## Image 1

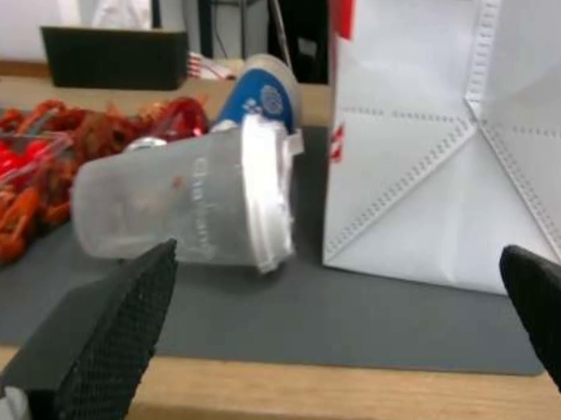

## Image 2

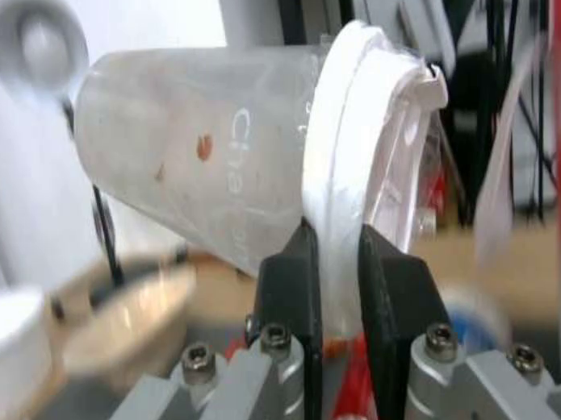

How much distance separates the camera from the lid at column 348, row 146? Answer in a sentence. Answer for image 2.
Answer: The lid at column 348, row 146 sits 4.9 inches from the camera.
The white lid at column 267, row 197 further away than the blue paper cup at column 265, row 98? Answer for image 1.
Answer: No
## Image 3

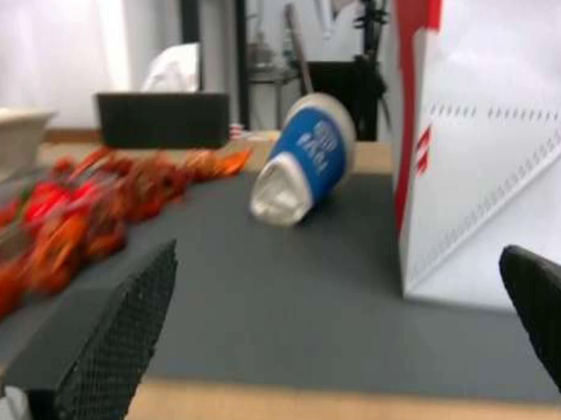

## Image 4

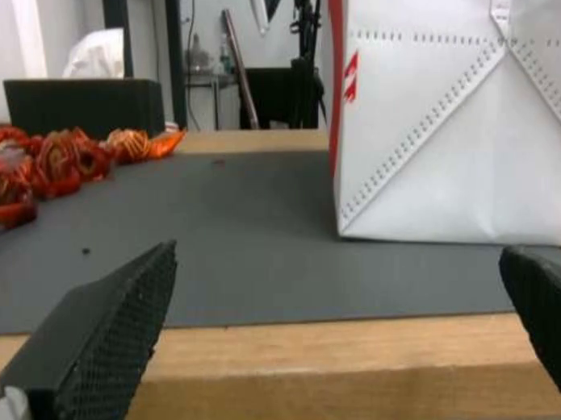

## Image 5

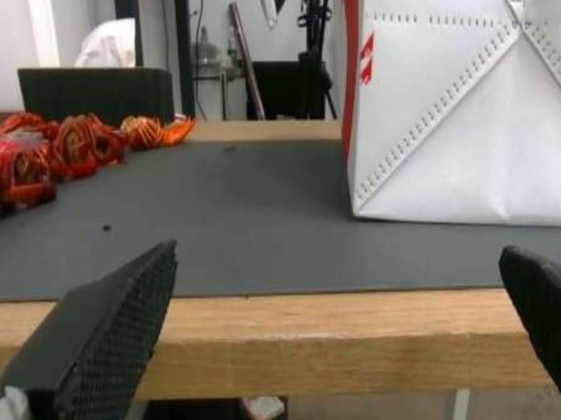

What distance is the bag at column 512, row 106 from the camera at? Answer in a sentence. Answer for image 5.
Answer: The bag at column 512, row 106 has a depth from the camera of 9.2 inches.
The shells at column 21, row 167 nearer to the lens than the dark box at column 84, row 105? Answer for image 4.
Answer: Yes
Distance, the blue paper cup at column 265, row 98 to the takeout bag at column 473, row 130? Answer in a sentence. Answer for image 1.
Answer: The takeout bag at column 473, row 130 lies at a distance from the blue paper cup at column 265, row 98 of about 9.7 inches.
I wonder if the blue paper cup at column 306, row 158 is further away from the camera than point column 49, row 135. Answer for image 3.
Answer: No
